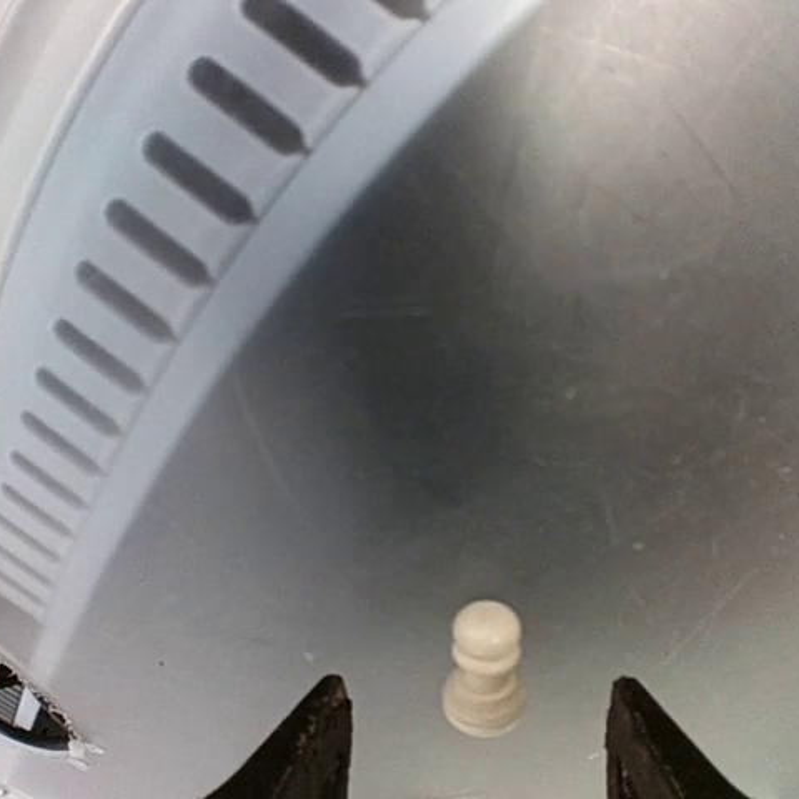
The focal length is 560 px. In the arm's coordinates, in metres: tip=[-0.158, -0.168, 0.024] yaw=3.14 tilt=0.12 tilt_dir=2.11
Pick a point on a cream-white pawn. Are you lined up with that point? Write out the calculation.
Cream-white pawn: pixel (483, 689)
Spot straight below the gripper: (477, 654)
Error right in the picture ~ 0.002 m
Error up in the picture ~ -0.015 m
Picture right, in the arm's axes = (cos(yaw), sin(yaw)) = (cos(3.14), sin(3.14)) = (-1.000, 0.002)
Picture up, in the arm's axes = (-sin(yaw), cos(yaw)) = (-0.002, -1.000)
Move = error right * picture right + error up * picture up = 0.002 * (-1.000, 0.002) + (-0.015) * (-0.002, -1.000) = (-0.002, 0.015) m
Goal = tip + move = (-0.158, -0.168) + (-0.002, 0.015) = (-0.160, -0.153) m
Length of the move = sqrt((-0.002)**2 + 0.015**2) = 0.015 m
Lined up (within 0.02 m)? 0.015 < 0.02, so yes
